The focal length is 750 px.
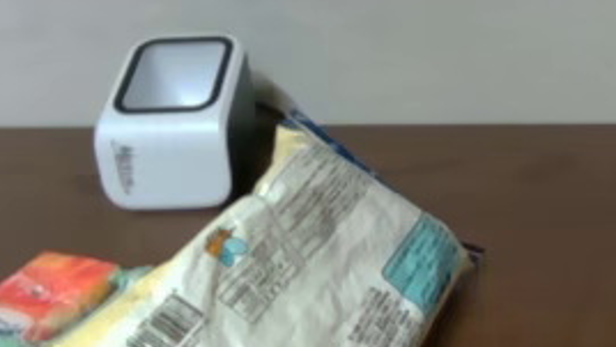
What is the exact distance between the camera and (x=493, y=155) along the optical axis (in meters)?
0.55

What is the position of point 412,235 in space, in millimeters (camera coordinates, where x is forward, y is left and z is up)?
(364, -52, -30)

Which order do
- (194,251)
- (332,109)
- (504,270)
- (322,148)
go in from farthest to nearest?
(332,109) → (504,270) → (322,148) → (194,251)

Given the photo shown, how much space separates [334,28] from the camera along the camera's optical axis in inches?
23.65

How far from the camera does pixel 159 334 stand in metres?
0.27

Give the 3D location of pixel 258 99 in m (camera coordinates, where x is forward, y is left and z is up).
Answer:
(0.645, 0.037, 0.059)

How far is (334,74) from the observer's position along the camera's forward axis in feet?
2.03

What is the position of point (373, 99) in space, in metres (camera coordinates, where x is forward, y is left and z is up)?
(0.619, -0.056, 0.060)

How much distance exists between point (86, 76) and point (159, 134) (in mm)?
197

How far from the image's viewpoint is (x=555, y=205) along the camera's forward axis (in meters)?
0.47

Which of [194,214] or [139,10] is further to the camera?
[139,10]

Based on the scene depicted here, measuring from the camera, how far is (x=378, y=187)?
1.219 feet

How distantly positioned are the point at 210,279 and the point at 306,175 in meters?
0.07

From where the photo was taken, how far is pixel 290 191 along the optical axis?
1.090 ft

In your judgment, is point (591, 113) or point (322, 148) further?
point (591, 113)

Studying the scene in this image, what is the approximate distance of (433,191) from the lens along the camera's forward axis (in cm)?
51.2

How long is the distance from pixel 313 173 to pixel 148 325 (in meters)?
0.11

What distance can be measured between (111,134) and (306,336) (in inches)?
10.63

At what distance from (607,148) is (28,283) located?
1.282 feet

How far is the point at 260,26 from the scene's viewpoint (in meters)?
0.62

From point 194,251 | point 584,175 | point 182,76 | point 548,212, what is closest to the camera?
point 194,251

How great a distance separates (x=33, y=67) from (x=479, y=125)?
0.37m

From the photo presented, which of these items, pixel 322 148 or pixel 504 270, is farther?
pixel 504 270
